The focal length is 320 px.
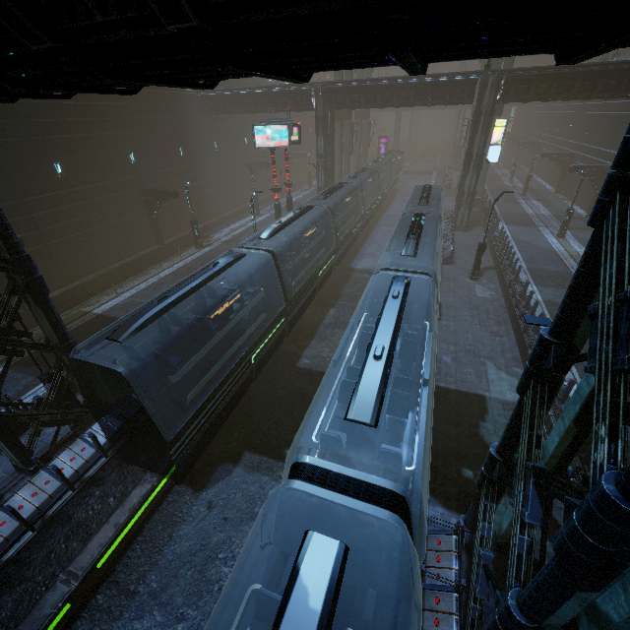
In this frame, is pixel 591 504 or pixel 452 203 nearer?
pixel 591 504

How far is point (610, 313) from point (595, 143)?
46.1 meters

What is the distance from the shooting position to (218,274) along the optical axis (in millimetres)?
11539

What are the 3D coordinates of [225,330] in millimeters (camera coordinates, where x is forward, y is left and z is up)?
(11141, 3151, -540)

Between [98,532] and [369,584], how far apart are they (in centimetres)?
816

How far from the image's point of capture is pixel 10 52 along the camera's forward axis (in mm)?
2787

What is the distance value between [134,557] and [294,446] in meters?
5.78

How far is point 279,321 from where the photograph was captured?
14750 millimetres

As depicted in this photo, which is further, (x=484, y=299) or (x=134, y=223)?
(x=134, y=223)

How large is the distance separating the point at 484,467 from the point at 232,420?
975 cm

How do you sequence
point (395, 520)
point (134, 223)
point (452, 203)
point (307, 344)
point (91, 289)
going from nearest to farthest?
1. point (395, 520)
2. point (307, 344)
3. point (91, 289)
4. point (134, 223)
5. point (452, 203)

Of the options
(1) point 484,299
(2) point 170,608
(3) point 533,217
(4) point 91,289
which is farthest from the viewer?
(3) point 533,217

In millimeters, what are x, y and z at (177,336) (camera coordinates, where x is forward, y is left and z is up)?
(11227, 4894, -754)

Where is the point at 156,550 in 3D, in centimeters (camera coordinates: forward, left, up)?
(939, 474, -703)

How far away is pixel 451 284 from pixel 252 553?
18.2 m

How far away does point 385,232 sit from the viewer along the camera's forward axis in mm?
33688

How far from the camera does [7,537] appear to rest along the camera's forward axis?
28.1 feet

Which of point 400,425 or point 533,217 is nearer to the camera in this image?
point 400,425

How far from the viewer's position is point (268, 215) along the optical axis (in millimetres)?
37062

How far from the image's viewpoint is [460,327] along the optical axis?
16719 mm

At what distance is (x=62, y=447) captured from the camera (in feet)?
36.9

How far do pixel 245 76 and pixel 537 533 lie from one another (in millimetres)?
12043

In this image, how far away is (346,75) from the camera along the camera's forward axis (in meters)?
34.6
